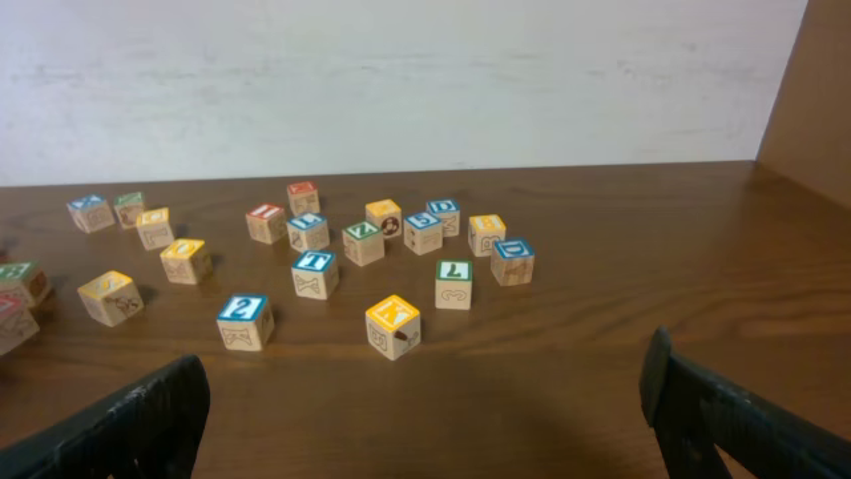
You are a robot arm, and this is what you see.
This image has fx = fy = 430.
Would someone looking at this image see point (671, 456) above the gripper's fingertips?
Nope.
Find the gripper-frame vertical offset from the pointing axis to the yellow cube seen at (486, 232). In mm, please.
The up/down move of the end effector in its own frame that lines it up with the yellow cube seen at (486, 232) is 98 millimetres down.
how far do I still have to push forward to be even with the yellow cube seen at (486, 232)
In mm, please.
312 millimetres in the pointing direction.
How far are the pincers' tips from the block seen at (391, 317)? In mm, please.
221 millimetres in a straight line.
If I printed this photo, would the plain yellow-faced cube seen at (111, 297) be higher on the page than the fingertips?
Yep.
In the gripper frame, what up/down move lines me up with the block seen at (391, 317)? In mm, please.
For the arm to point straight at the block seen at (391, 317), its up/down shift in gripper coordinates is 111 millimetres down.
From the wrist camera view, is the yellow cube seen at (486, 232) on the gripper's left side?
Nope.
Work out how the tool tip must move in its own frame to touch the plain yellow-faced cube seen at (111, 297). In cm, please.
Shift 25.0 centimetres left, 11.4 centimetres down and 21.8 centimetres forward.
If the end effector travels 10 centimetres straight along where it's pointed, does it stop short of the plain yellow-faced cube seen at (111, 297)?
Yep.
